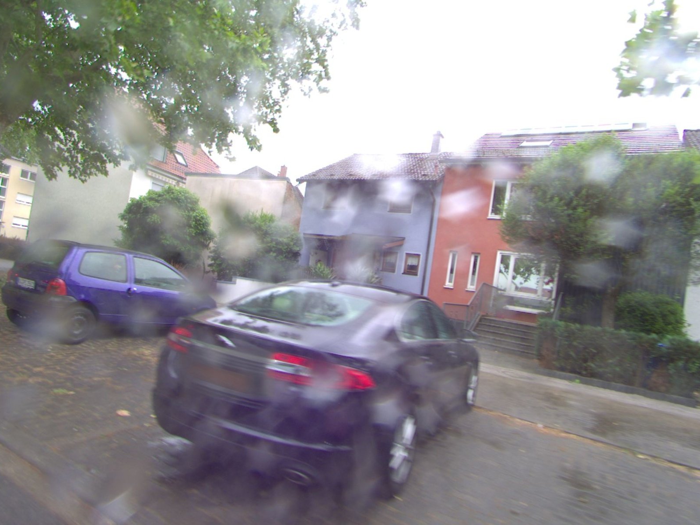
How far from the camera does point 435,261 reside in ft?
58.2

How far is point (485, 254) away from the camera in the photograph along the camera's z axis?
16.8m

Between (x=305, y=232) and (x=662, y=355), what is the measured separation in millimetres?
15423

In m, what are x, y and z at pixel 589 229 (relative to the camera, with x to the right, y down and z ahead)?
(5.15, -0.68, 9.40)

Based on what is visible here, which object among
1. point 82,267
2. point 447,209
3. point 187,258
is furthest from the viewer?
point 187,258

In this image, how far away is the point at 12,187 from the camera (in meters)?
49.5

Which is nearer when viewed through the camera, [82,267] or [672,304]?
[82,267]

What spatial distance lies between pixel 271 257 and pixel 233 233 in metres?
2.31

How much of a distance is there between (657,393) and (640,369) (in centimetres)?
51

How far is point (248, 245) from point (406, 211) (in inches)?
278

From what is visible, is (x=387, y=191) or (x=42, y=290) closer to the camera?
(x=42, y=290)

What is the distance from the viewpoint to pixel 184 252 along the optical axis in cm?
2006

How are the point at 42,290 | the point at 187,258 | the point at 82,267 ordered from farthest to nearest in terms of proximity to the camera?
the point at 187,258 > the point at 82,267 > the point at 42,290

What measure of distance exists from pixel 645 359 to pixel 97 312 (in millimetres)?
10226

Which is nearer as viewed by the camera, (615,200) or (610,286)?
(615,200)

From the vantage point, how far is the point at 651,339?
28.5 ft

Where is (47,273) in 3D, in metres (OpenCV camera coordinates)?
(-4.29, 0.15, 6.05)

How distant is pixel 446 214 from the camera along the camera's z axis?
697 inches

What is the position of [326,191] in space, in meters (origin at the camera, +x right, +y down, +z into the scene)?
(-1.15, -3.30, 20.93)

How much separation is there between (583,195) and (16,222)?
6025 centimetres

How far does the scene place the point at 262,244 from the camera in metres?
19.6

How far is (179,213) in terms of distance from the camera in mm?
19007

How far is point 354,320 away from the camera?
3345 mm
